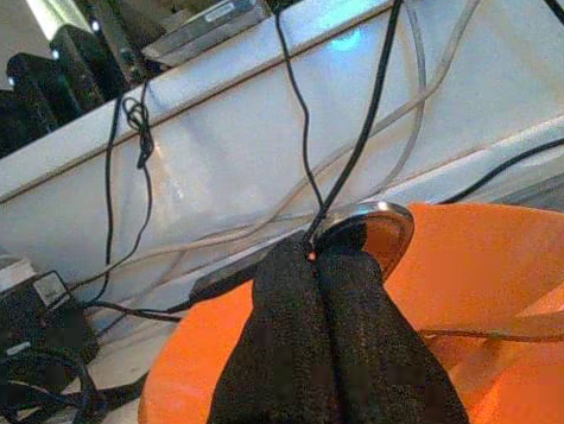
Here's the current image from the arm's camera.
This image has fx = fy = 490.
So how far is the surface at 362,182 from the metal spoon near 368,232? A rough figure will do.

39 centimeters

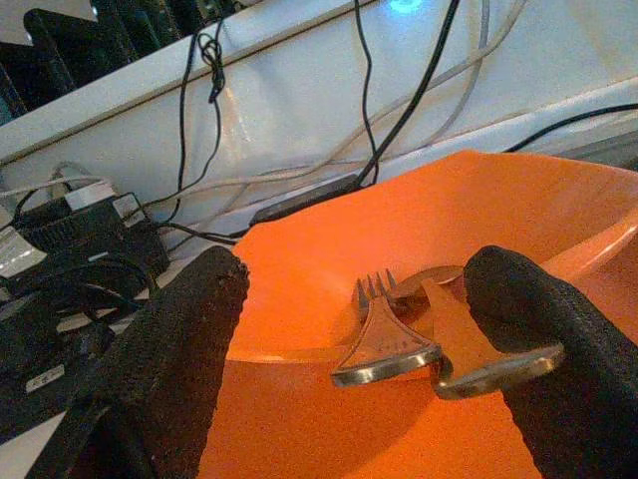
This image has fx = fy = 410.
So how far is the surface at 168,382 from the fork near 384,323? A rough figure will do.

5 centimeters

